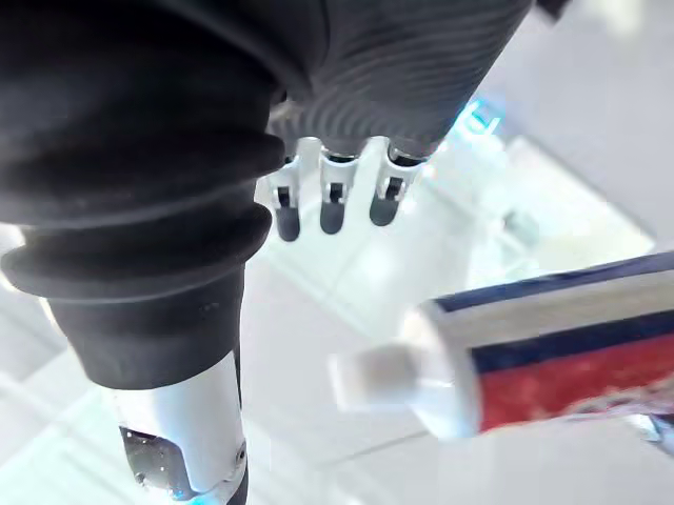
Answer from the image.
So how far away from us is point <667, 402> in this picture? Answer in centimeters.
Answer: about 9.2cm
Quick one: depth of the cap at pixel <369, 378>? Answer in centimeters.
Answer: about 9.6cm
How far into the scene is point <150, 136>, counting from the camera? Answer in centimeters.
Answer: about 4.4cm
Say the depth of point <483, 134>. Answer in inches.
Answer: about 21.3in
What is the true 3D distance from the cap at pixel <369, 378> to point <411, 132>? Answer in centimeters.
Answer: about 7.8cm
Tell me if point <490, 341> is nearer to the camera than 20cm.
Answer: yes
